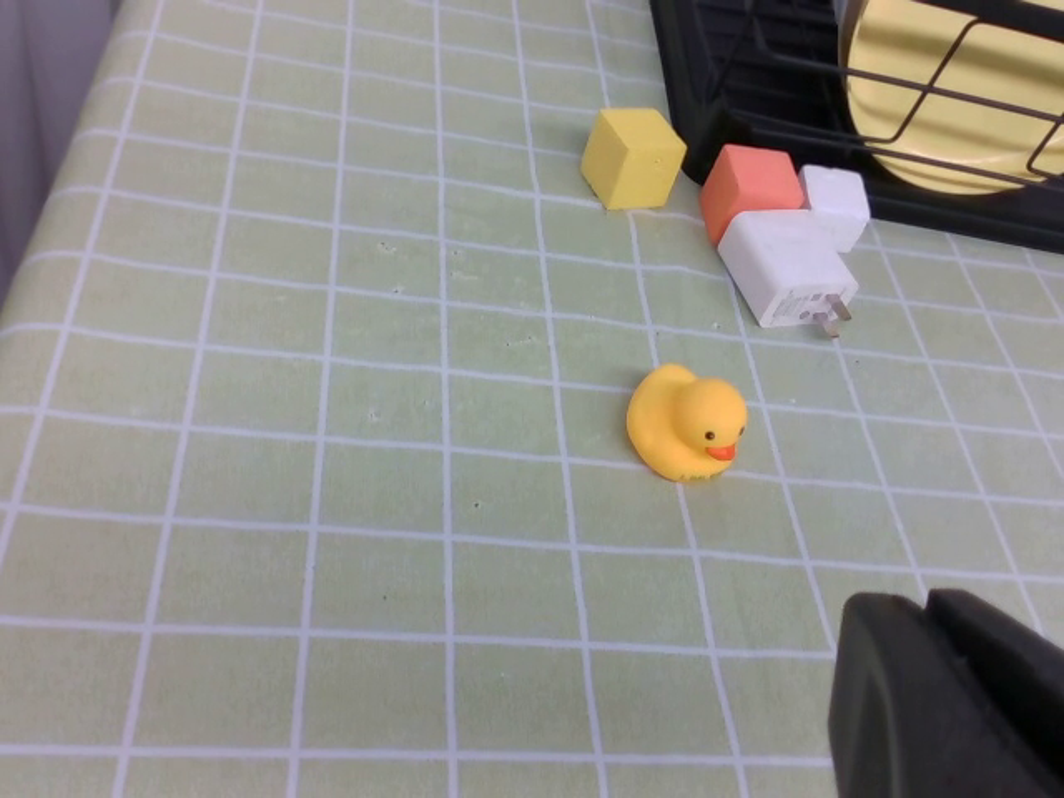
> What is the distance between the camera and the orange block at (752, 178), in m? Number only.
0.488
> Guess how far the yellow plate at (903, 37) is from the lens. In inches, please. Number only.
20.1
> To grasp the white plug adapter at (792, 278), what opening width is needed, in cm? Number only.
5.0
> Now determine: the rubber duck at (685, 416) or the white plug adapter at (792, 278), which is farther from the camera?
white plug adapter
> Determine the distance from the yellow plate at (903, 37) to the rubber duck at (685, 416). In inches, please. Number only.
10.3
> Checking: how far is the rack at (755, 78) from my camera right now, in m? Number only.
0.556
